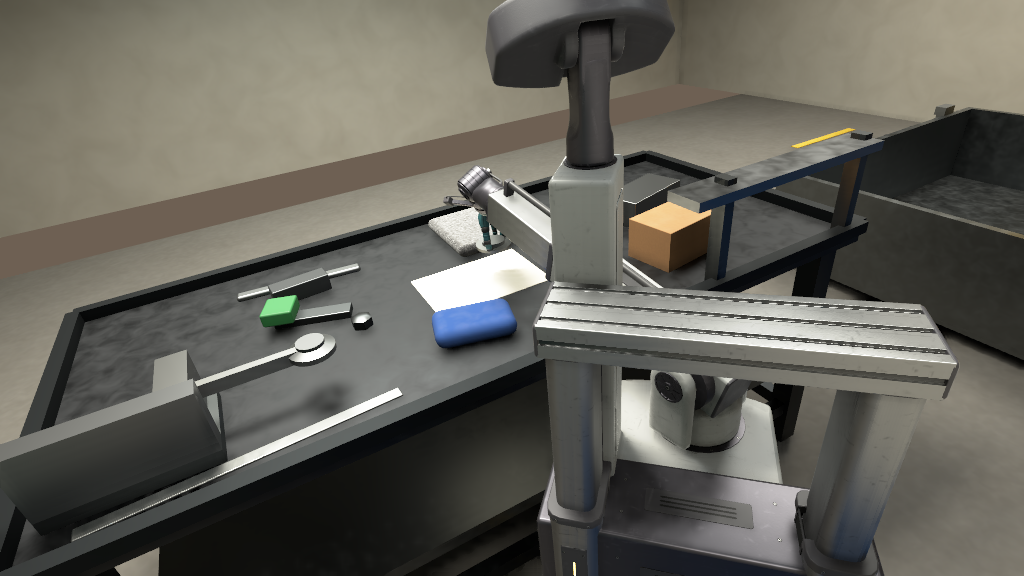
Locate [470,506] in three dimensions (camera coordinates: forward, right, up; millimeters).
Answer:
(1450, -111, -583)

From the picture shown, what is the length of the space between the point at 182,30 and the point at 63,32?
2.797ft

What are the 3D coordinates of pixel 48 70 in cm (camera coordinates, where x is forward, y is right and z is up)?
(447.0, -381.4, 179.0)

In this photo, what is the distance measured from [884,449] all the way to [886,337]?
5.19 inches

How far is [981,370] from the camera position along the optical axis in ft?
7.40

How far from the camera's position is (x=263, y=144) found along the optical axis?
545.7cm

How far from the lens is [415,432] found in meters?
1.10

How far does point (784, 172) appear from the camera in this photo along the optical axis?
1.29 meters

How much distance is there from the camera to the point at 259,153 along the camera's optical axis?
5.47 m

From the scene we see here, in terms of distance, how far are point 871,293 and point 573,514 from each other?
250.8cm

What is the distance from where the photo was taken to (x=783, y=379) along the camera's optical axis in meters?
0.58

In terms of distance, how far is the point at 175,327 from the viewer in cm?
149.4

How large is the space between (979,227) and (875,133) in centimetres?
342.1

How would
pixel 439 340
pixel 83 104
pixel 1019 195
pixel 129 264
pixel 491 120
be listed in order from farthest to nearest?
pixel 491 120
pixel 83 104
pixel 129 264
pixel 1019 195
pixel 439 340

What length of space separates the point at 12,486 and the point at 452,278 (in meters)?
1.01

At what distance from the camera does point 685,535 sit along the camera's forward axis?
786mm

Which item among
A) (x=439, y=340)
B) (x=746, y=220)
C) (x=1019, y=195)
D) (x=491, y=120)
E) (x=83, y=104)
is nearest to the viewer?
(x=439, y=340)

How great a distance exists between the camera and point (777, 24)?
6.11 metres

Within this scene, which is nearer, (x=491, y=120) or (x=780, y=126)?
(x=780, y=126)

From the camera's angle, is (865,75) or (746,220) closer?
(746,220)

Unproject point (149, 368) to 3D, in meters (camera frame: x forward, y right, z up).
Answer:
(1.336, -0.891, -0.198)

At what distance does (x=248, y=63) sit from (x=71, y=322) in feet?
14.51

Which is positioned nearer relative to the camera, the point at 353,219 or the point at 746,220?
the point at 746,220
